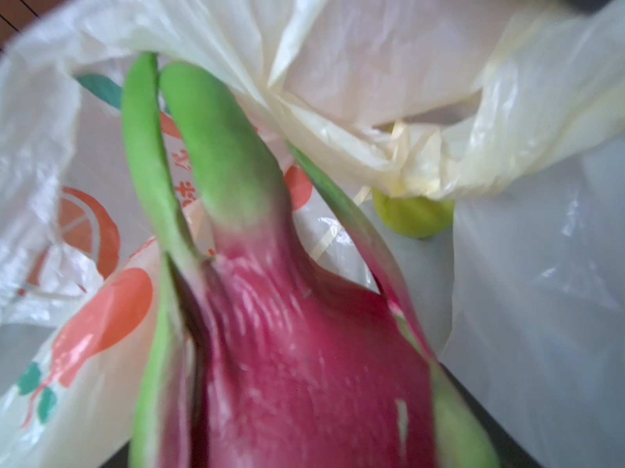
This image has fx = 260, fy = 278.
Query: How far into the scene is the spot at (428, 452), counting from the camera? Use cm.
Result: about 6 centimeters
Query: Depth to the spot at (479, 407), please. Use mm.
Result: about 59 millimeters
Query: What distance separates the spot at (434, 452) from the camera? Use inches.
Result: about 2 inches
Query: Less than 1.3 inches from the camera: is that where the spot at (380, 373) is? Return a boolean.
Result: false
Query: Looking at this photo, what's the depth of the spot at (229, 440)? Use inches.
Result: about 2 inches
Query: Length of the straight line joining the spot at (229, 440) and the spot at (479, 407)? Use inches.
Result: about 2 inches
